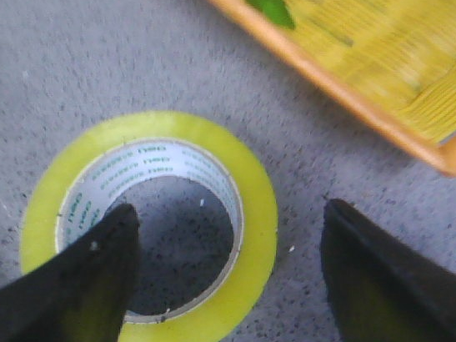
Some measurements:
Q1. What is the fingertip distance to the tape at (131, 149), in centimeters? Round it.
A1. 10 cm

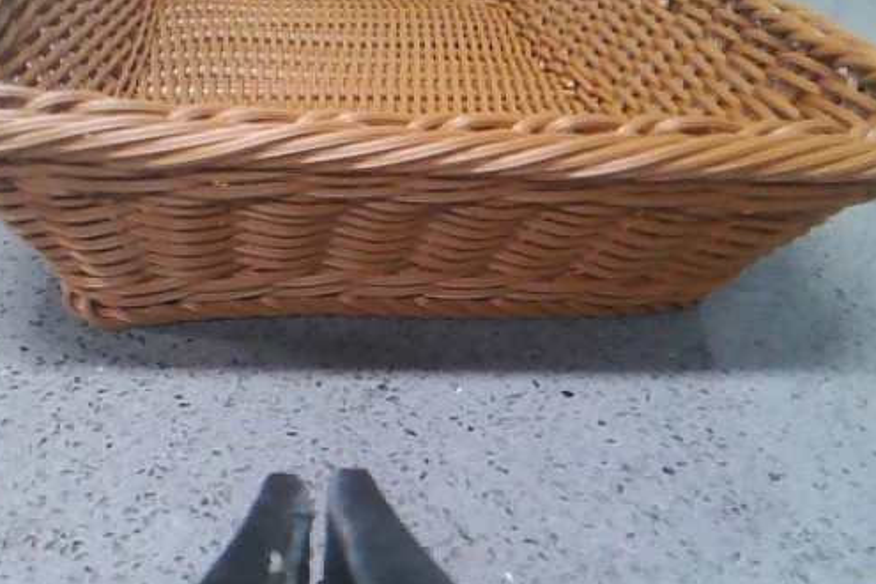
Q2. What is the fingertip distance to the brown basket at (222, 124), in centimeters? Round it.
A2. 9 cm

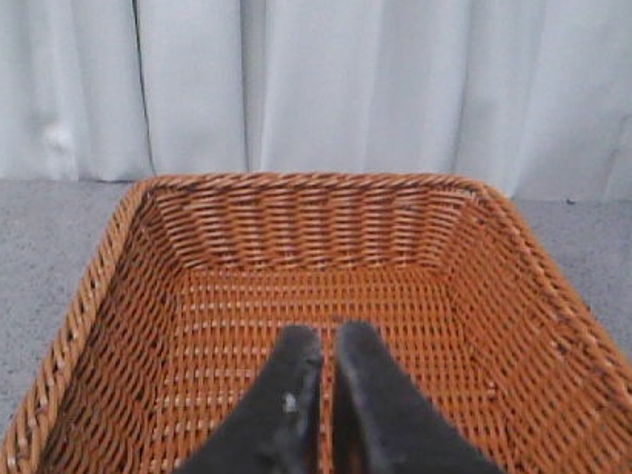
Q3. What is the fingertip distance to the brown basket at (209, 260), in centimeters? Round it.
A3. 39 cm

